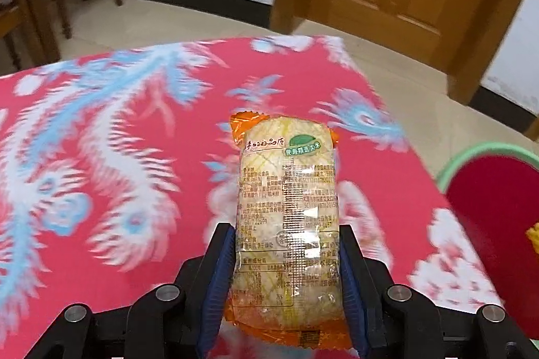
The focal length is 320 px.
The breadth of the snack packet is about 3.8 cm.
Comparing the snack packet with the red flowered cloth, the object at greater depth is the red flowered cloth.
